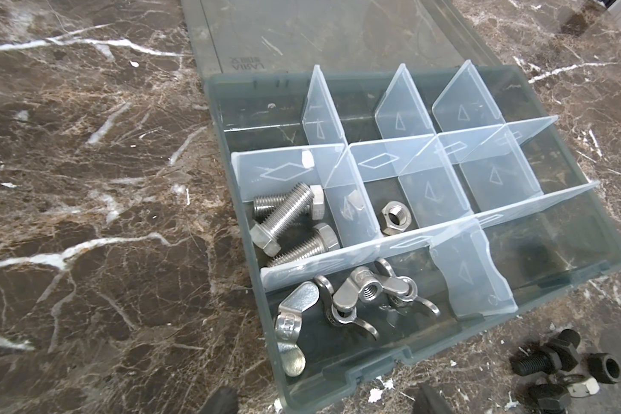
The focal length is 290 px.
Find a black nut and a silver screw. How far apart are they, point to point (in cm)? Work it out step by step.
Black nut: at (602, 366), depth ≈ 24.0 cm
Silver screw: at (265, 230), depth ≈ 18.8 cm
Gap across the image ≈ 29.0 cm
Depth gap = 24.0 - 18.8 = 5.2 cm
Total distance = sqrt(gap across the image^2 + depth gap^2) = sqrt(29.0^2 + 5.2^2) = 29.5 cm
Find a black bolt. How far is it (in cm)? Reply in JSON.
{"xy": [551, 396], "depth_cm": 21.0}
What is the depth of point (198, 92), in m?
0.24
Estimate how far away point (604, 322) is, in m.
0.27
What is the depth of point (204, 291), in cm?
18.9
